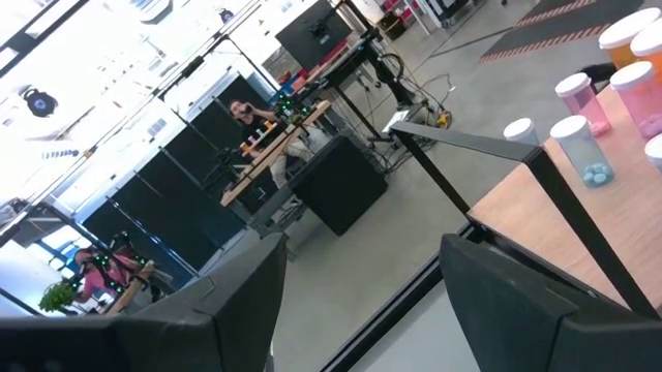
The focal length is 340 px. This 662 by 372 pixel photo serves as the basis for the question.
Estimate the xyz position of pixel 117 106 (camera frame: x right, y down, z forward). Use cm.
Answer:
(-208.6, -79.2, 319.8)

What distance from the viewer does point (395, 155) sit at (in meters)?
2.894

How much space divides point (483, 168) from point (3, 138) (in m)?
4.092

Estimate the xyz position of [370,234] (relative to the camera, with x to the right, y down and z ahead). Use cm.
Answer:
(24.0, 29.3, 219.3)

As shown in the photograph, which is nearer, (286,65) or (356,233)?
(356,233)

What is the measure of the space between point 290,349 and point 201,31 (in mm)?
2964

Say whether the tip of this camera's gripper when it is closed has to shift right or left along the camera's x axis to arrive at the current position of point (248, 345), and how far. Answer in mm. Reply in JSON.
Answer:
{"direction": "left", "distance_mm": 29}

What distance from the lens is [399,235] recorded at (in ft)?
6.397

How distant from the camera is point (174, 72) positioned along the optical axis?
3206 millimetres

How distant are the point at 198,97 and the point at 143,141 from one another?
0.685 metres

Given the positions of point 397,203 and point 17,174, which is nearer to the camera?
point 397,203

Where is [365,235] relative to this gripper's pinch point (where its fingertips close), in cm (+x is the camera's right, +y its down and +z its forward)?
(19.9, 28.5, 211.5)

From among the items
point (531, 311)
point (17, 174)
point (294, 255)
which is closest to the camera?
point (531, 311)

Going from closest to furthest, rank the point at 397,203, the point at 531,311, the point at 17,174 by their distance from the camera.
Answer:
the point at 531,311, the point at 397,203, the point at 17,174

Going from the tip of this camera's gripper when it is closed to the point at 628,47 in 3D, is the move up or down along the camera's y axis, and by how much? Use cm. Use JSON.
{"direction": "up", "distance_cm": 14.7}

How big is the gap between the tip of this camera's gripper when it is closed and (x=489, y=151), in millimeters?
111

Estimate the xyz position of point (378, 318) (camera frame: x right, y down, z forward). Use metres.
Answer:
(0.052, 0.154, 0.396)

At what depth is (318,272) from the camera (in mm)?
2273

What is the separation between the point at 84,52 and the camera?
3.083m

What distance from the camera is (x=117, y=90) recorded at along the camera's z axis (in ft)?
10.402

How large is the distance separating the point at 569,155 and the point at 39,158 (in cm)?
417.0

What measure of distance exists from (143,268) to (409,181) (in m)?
2.524

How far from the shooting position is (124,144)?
324.1 centimetres

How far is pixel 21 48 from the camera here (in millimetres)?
2079

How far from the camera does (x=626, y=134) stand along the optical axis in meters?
0.304

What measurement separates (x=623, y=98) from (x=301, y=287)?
7.118 feet
